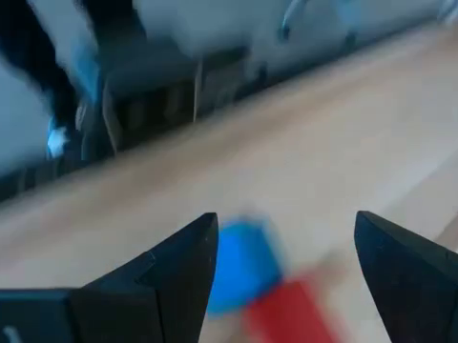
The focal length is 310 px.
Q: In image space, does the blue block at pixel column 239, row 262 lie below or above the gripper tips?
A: below
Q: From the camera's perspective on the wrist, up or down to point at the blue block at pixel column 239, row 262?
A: down
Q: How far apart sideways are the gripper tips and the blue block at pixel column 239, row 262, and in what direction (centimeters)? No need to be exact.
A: 2 cm left
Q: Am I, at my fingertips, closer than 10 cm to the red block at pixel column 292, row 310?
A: yes
